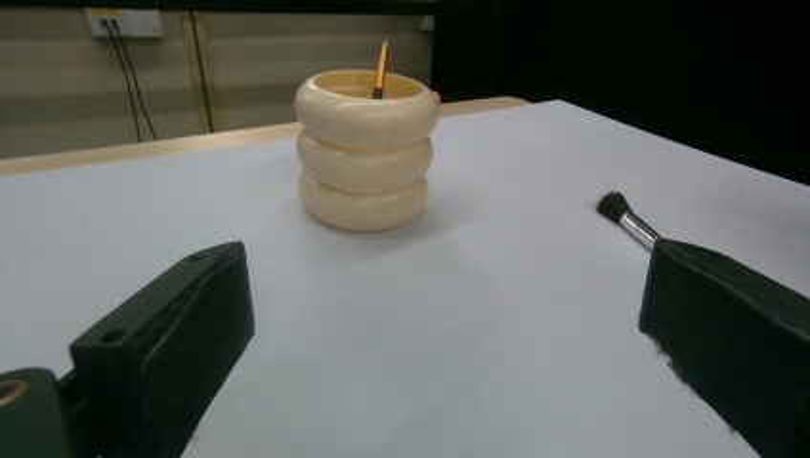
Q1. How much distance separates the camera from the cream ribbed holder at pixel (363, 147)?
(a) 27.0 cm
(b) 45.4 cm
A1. a

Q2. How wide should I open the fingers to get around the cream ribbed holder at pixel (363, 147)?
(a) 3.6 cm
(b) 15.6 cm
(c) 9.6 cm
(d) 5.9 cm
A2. c

